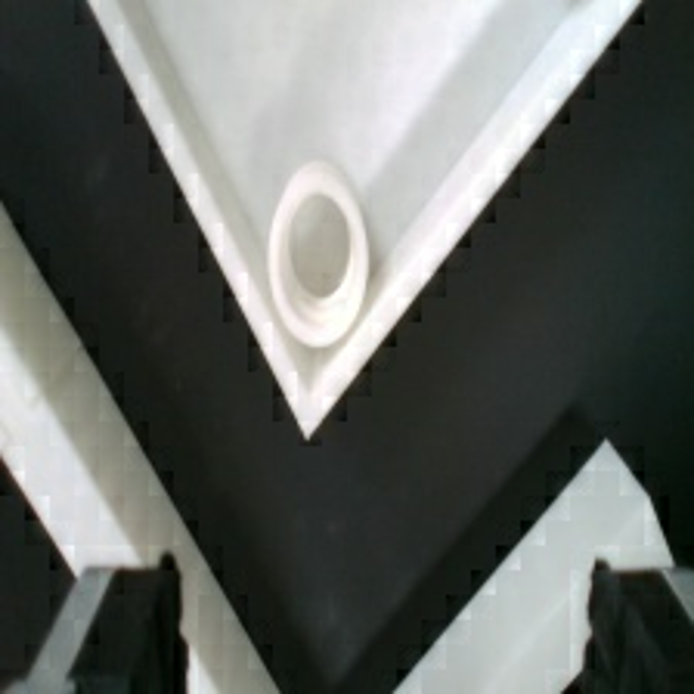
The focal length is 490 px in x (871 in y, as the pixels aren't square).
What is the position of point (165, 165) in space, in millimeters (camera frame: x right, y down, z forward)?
(-68, -36, 179)

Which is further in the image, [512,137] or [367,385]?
[367,385]

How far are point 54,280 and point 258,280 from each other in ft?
0.26

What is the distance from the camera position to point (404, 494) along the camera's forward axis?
0.671ft

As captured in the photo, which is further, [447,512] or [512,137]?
[447,512]

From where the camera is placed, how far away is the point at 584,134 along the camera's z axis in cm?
18.3

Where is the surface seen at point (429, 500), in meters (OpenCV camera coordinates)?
(0.032, 0.038, 0.206)

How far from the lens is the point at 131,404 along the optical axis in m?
0.19

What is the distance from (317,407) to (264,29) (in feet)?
0.25

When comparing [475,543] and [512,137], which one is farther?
[475,543]

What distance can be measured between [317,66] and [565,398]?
0.405 feet

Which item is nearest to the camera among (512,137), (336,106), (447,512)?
(512,137)

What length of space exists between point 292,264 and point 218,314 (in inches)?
1.23

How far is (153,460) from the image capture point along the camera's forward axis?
0.651ft

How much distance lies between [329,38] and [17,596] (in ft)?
0.60

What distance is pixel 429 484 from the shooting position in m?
0.20

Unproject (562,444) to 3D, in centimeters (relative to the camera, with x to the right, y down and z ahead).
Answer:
(8.7, 2.4, 20.4)

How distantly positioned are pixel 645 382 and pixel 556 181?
0.06 metres

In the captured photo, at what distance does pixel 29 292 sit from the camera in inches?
6.90

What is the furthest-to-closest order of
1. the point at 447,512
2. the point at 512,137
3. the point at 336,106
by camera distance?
the point at 447,512 → the point at 336,106 → the point at 512,137

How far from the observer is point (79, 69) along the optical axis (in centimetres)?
17.2

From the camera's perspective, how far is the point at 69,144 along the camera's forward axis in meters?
0.18

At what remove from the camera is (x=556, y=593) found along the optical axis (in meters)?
0.19
